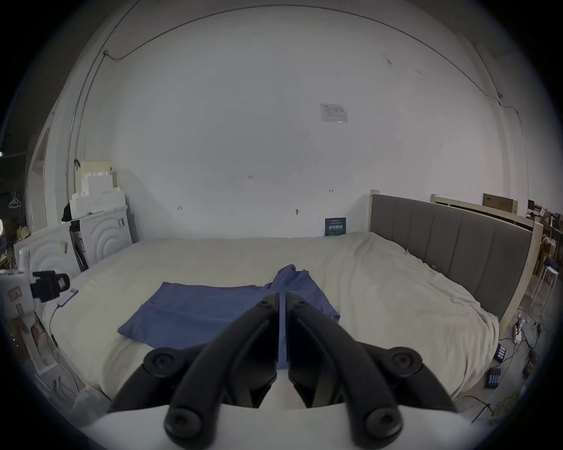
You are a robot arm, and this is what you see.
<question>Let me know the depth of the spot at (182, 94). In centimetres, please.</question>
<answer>101.4 centimetres.</answer>
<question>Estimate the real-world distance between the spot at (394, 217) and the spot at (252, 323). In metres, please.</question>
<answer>1.051 metres.</answer>
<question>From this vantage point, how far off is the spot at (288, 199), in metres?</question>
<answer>1.250 metres.</answer>
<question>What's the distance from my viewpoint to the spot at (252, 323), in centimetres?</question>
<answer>7.1 centimetres.</answer>
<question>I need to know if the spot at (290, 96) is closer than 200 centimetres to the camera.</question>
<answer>Yes.</answer>
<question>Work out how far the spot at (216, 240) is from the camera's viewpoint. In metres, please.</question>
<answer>1.183 metres.</answer>
